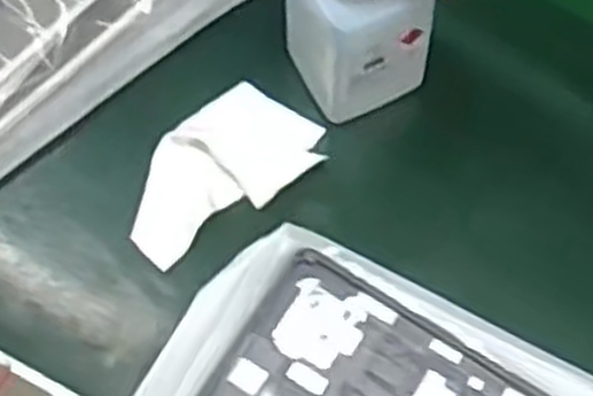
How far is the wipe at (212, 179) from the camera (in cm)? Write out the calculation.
Edge pixels: (133, 244), (308, 118)
Real size ≈ 9.7 cm
Apparent size = √((308 − 133)² + (244 − 118)²) = 216 px
Focal length ≈ 910 px
Depth = focal length × real size / apparent size = 910 × 9.7 / 216 = 40.9 cm
